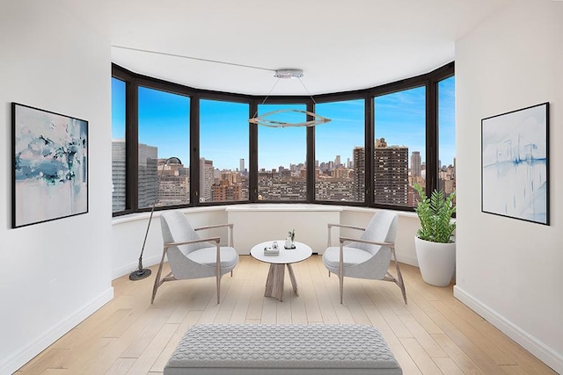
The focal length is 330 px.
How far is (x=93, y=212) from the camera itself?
3.22 metres

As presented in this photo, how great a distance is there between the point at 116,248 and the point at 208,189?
184 cm

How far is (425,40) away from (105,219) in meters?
3.83

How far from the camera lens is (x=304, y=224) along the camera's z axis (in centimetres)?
531

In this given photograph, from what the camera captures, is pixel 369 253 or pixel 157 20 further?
pixel 369 253

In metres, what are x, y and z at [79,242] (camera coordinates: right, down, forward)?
(-1.85, 0.51, 3.00)

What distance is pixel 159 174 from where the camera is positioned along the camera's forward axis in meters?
4.98

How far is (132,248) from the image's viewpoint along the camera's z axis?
4.39 meters

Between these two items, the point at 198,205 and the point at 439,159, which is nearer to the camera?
the point at 439,159

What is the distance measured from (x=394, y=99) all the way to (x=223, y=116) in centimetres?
283

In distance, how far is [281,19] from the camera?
2980 millimetres

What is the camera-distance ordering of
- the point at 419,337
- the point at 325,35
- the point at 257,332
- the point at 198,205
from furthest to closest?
1. the point at 198,205
2. the point at 325,35
3. the point at 419,337
4. the point at 257,332

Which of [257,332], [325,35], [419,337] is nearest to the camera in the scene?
[257,332]

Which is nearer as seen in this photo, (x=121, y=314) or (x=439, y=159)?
(x=121, y=314)

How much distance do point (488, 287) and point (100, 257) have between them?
12.3 ft

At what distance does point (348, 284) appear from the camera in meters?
4.00

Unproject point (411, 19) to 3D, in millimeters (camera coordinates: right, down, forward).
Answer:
(1176, -1523, 2973)

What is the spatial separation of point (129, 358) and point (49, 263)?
3.31 ft

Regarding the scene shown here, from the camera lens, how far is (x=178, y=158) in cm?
521

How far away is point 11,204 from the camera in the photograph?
87.4 inches

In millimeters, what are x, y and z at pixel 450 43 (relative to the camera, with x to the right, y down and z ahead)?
(1815, -1546, 3516)

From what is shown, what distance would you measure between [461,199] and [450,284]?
1165mm

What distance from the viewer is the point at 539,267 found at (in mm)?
2377
